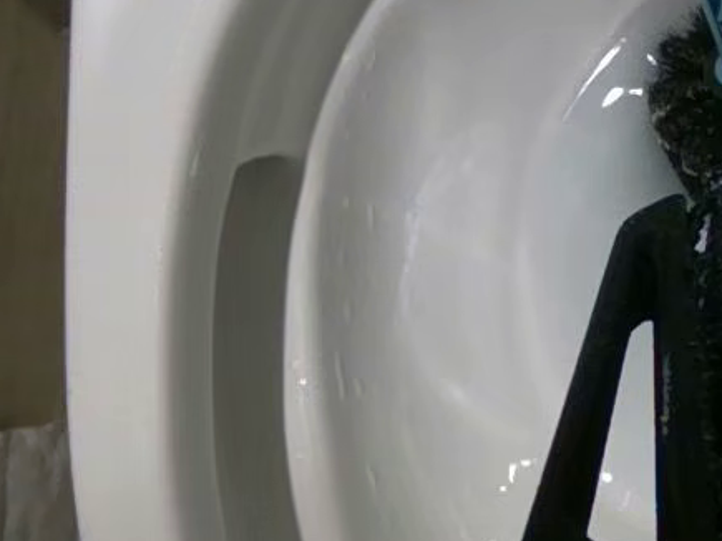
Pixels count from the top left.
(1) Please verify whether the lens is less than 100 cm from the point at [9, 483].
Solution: Yes
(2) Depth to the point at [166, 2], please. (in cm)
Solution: The point at [166, 2] sits about 35.4 cm away.
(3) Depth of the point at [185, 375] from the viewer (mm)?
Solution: I'd estimate 381 mm.
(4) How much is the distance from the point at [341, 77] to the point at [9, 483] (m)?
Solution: Roughly 0.405 m in a straight line.
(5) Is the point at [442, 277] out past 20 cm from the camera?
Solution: Yes
